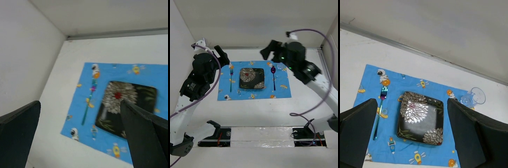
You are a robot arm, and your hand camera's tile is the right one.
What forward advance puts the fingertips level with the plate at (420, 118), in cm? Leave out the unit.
16.9
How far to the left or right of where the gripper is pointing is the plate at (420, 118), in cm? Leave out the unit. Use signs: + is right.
2.3
